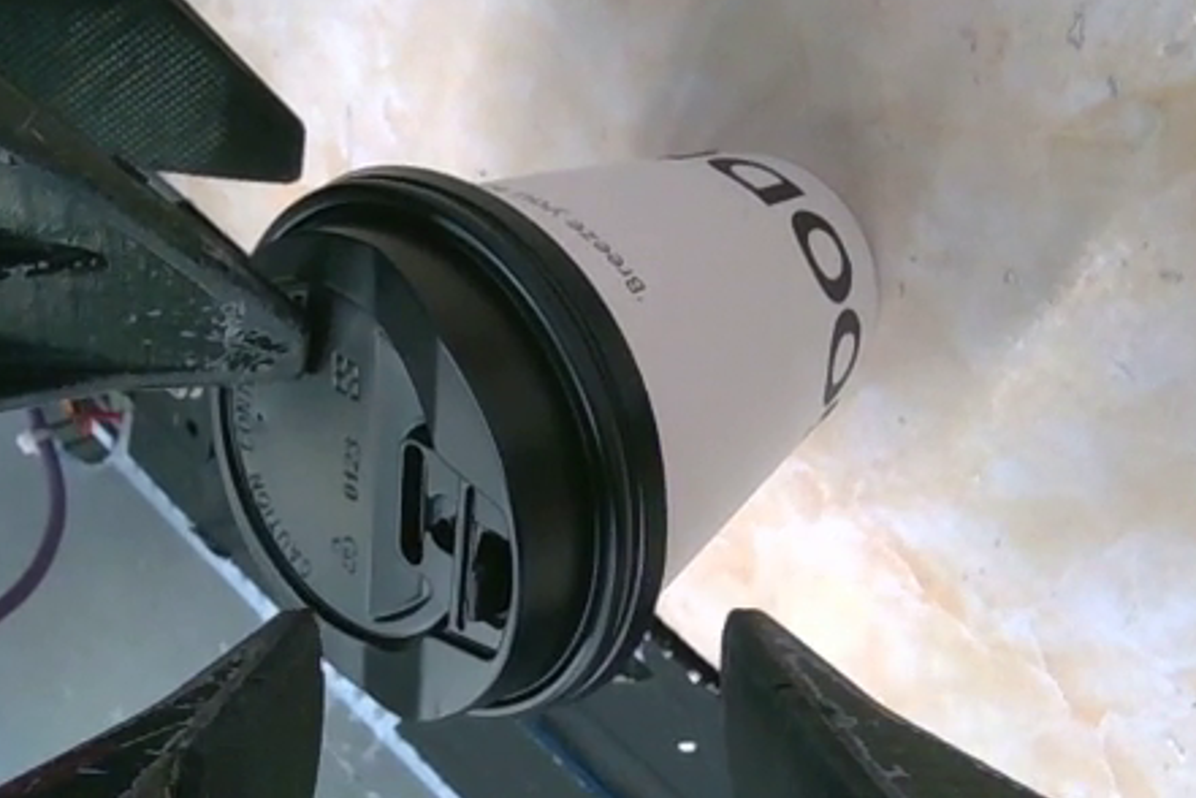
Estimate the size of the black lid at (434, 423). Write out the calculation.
Physical span ~ 8.0 cm
Edges: (386, 178), (492, 710)
Apparent span = sqrt((492 - 386)**2 + (710 - 178)**2) = 542 px
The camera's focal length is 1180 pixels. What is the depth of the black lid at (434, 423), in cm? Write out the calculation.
Distance = focal length * physical span / apparent span = 1180 * 8.0 / 542 = 17.4 cm
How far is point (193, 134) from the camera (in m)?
0.206
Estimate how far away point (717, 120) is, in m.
0.256
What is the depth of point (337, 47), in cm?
31.9
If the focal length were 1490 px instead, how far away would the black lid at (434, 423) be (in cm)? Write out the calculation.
Distance = focal length * physical span / apparent span = 1490 * 8.0 / 542 = 22.0 cm
